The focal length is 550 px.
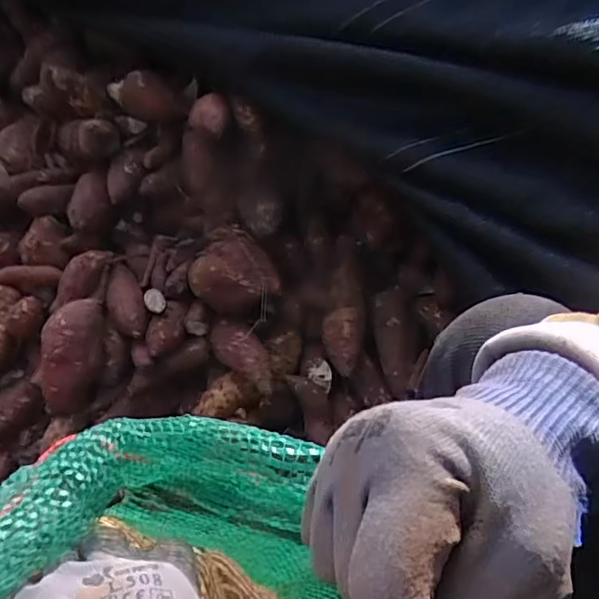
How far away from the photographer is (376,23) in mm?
532

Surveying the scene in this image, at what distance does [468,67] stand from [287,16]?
21.4cm

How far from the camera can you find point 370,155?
581 mm

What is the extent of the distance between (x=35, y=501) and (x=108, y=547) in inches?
1.74

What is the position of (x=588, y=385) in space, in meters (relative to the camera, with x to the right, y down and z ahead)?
(0.114, 0.034, 0.217)

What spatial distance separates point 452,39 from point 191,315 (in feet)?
1.408

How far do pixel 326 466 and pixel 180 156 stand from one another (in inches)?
25.15

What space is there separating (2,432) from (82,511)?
523mm

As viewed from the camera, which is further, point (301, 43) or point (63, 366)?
point (63, 366)

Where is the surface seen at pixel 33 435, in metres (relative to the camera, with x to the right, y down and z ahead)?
(-0.341, 0.174, 0.703)

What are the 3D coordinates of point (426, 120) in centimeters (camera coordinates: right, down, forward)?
(12.8, -18.2, 55.5)

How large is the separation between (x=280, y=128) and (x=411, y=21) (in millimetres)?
170

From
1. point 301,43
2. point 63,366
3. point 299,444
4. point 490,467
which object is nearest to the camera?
point 490,467

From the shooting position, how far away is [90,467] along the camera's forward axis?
267 millimetres

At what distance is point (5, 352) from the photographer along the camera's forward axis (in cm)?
70.1

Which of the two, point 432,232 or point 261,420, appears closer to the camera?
point 432,232

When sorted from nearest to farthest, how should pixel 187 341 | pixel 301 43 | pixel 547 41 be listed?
1. pixel 547 41
2. pixel 301 43
3. pixel 187 341

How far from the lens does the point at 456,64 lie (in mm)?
515

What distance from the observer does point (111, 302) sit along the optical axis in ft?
2.323

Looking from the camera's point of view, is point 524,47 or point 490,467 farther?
point 524,47

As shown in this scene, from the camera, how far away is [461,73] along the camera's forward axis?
0.520 metres

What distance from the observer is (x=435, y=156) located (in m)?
0.557

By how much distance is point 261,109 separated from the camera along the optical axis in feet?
2.014
